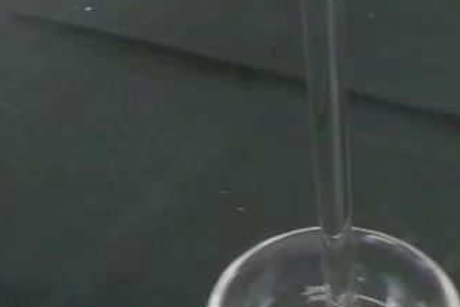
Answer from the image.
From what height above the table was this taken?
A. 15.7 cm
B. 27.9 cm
B
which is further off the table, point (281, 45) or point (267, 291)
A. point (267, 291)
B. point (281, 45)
A
